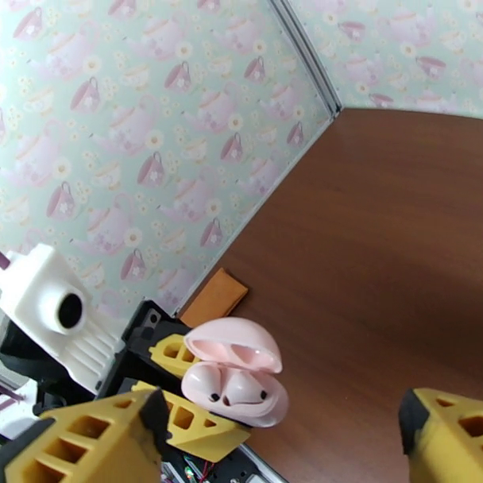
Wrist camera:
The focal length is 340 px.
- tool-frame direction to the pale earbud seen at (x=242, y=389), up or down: down
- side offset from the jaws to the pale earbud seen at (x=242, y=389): 0.021 m to the left
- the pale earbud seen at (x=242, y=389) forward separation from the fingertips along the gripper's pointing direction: 0.025 m
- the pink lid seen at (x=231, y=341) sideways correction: 0.025 m to the left
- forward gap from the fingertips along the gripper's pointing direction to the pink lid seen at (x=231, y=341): 0.038 m
